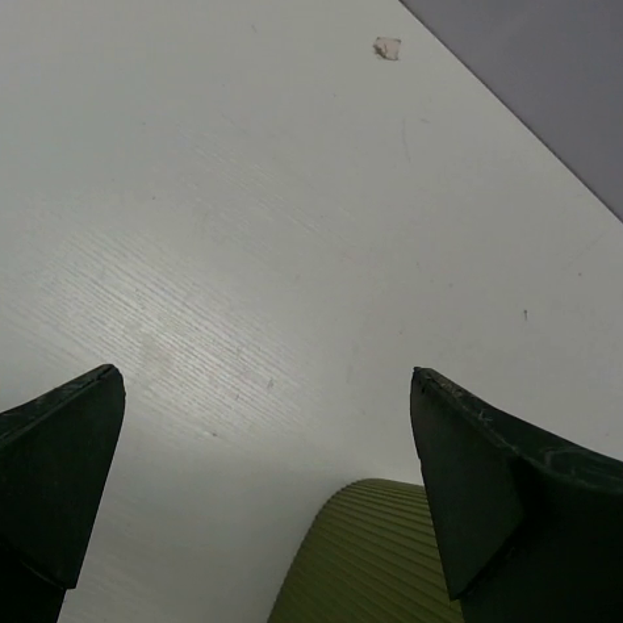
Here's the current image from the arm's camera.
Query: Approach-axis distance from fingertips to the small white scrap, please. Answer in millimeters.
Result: roughly 382 millimetres
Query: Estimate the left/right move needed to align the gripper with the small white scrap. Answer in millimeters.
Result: 91 millimetres right
